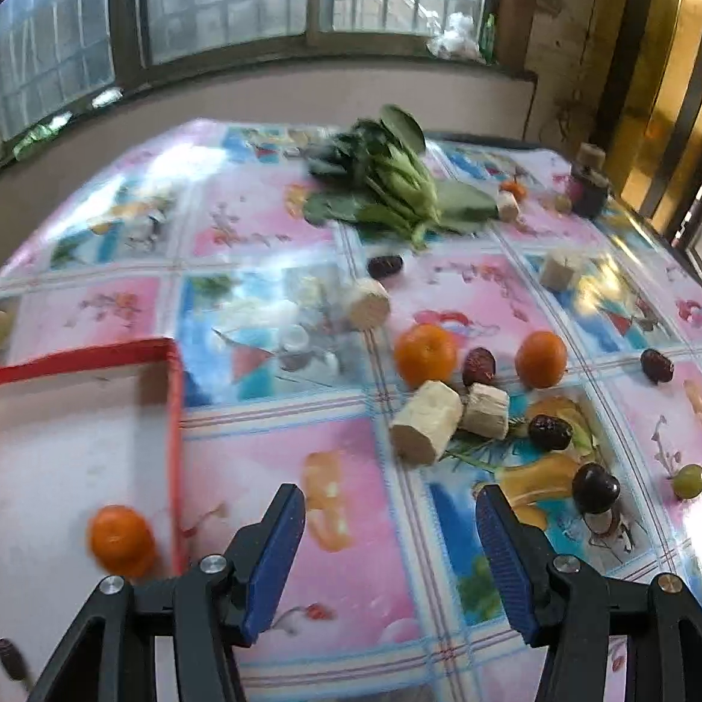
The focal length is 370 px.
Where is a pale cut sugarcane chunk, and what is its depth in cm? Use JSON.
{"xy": [422, 429], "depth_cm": 17.0}
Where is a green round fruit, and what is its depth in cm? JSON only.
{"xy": [690, 478], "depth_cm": 17.1}
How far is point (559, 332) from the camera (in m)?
0.25
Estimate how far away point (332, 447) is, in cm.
18.8
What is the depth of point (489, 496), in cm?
10.1
